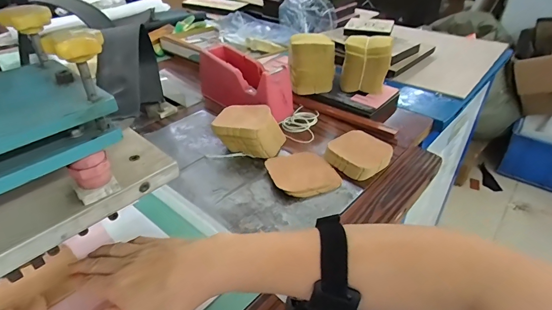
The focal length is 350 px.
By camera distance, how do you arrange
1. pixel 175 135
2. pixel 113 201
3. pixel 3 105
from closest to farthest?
pixel 3 105 → pixel 113 201 → pixel 175 135

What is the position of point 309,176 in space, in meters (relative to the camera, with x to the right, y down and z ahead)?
(0.047, 0.031, 0.492)

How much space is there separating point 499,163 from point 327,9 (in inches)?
60.34

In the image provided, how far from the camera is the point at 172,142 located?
577 mm

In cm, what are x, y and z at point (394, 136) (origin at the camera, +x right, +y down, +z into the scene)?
(19.8, -3.0, 57.6)

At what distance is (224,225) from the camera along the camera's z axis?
1.399 feet

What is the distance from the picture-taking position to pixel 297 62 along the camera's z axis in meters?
0.636

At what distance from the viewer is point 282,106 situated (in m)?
0.613

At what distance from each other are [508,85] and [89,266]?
1761 millimetres

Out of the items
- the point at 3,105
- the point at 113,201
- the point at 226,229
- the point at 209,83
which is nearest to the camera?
the point at 3,105

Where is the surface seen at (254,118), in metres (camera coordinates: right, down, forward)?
(-0.033, -0.057, 0.532)

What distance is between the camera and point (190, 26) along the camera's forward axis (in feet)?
3.090

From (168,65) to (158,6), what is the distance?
314 mm

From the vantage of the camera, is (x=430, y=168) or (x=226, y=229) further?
(x=430, y=168)

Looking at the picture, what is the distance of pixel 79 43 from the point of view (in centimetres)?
23.6

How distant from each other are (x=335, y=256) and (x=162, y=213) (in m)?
0.256

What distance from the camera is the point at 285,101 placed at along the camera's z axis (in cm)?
61.3

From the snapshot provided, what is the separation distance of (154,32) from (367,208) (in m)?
0.736

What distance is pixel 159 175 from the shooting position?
343 mm

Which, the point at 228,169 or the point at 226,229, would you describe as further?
the point at 228,169

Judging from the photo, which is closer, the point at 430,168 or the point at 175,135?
the point at 430,168

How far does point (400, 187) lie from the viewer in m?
0.478

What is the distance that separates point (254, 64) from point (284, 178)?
0.264m
